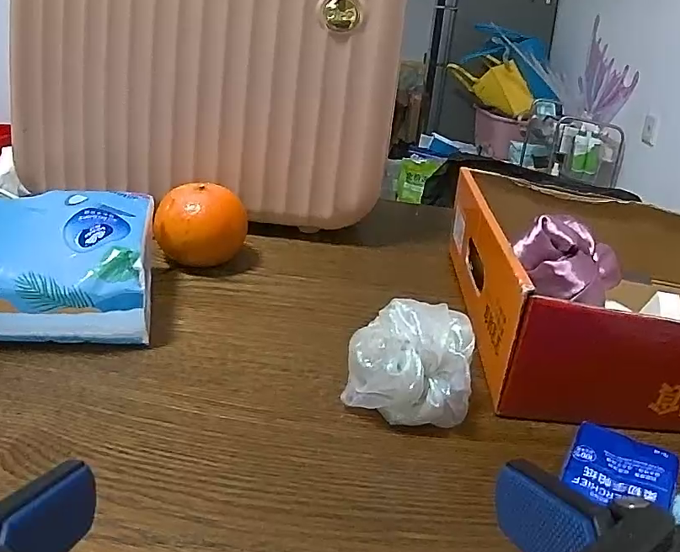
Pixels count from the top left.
Q1. The spot at pixel (388,397) is how far from the camera?
A1. 285 mm

Q2. Compute the depth of the spot at pixel (541,96) in camera coordinates.
A2. 2472 mm

Q3. camera to the spot at pixel (259,139) distance pls
A3. 453 mm

Q4. Can you tell me whether the spot at pixel (104,144) or the spot at pixel (549,268) is closer to the camera?
A4. the spot at pixel (549,268)

Q5. What's the depth of the spot at pixel (255,374) in this frame?
A5. 321 mm

Q6. distance the spot at pixel (549,268) and the spot at pixel (259,139)
A6. 231 mm

Q7. Where along the depth axis is the spot at pixel (632,314), counting from the camera?
A7. 280 mm

